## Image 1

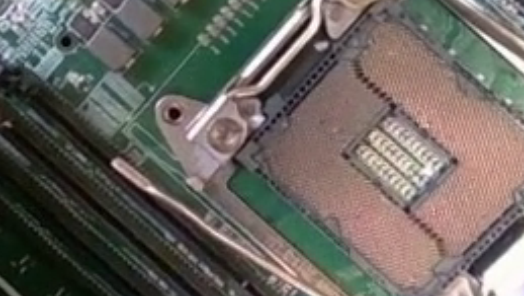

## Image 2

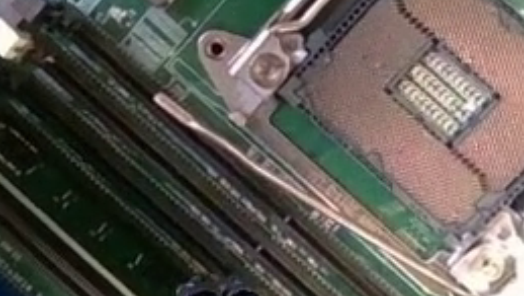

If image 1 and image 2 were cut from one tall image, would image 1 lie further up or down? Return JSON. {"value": "up"}
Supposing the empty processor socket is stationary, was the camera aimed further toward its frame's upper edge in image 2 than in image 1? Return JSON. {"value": "no"}
